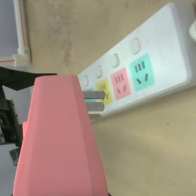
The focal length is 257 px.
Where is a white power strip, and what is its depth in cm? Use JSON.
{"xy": [159, 54], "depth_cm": 25.5}
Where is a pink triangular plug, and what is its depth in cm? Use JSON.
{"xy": [59, 160], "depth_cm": 9.9}
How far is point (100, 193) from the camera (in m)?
0.087
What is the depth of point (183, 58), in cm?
23.1
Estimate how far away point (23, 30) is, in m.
0.691
